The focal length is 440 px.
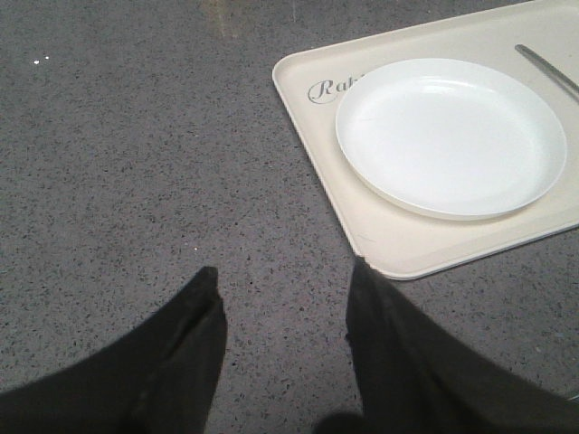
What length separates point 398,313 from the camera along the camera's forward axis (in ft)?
0.305

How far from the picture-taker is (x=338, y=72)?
17.81 inches

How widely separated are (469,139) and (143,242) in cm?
28.3

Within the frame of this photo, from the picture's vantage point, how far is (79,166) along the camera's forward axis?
387 mm

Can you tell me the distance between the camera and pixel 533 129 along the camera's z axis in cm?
38.3

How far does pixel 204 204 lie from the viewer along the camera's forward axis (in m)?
0.356

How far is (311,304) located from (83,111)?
295 mm

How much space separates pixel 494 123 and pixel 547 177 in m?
0.074

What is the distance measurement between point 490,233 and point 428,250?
0.164ft

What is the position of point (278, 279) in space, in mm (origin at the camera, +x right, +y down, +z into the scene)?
(-9, 59, 313)

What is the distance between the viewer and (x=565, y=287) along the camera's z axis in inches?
11.85

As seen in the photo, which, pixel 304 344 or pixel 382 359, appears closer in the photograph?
pixel 382 359

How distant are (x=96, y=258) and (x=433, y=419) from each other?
0.308 m

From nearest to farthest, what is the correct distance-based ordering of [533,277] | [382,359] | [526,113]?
[382,359] < [533,277] < [526,113]

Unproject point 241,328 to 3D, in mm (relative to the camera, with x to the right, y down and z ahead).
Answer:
(-32, 86, 292)

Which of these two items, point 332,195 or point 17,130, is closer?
point 332,195

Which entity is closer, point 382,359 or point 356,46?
point 382,359

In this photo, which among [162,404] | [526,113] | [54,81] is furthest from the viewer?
[54,81]

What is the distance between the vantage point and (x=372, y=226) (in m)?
0.337

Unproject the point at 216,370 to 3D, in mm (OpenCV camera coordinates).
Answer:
(-18, 42, 108)

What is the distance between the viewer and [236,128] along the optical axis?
0.410 metres

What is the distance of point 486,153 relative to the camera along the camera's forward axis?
1.232ft

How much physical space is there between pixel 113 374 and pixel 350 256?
0.263m
